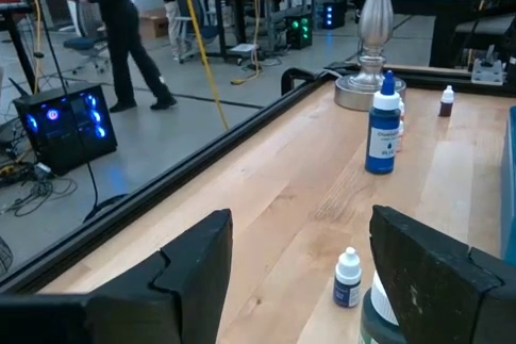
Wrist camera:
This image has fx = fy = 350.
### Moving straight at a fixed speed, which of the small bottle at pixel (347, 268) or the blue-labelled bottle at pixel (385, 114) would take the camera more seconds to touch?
The blue-labelled bottle.

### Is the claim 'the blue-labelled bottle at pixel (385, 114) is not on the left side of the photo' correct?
Yes.

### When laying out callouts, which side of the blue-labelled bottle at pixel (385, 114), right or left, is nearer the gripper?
Left.

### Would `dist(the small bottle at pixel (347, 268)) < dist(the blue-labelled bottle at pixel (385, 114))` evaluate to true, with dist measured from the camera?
Yes.

